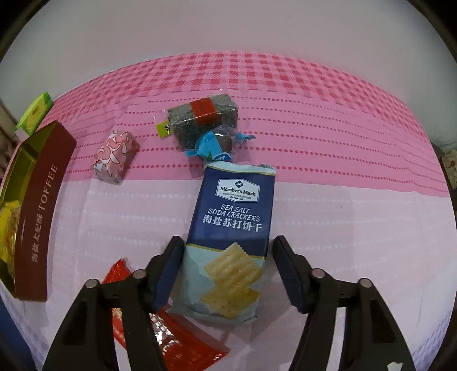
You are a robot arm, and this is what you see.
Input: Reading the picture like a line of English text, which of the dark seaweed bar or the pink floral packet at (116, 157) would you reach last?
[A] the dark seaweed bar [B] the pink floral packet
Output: A
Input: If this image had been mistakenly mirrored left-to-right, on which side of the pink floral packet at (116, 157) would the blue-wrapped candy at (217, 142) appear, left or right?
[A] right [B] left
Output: B
